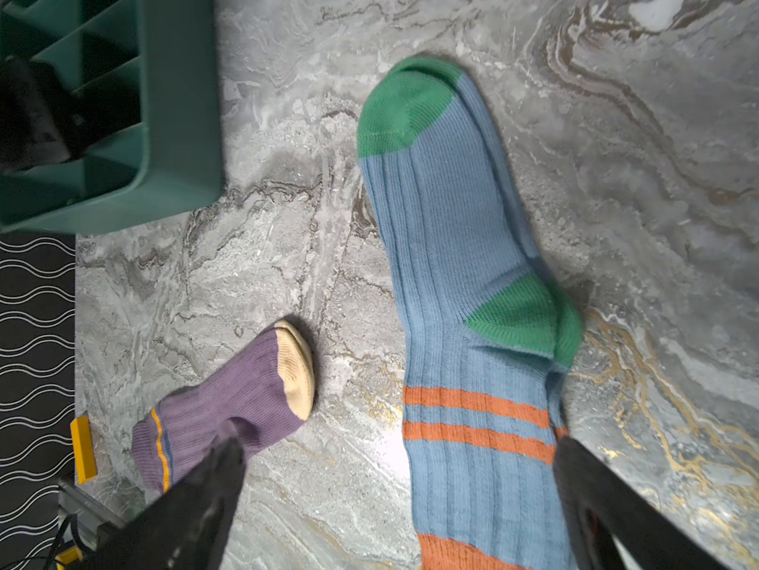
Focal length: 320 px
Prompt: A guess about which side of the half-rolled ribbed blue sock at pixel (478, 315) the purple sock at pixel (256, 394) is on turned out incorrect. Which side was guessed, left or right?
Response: right

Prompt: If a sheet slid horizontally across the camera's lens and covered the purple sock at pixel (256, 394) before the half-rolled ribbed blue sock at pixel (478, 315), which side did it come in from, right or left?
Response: left

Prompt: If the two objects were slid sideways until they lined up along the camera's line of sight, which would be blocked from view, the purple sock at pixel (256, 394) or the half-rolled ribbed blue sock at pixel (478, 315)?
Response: the purple sock

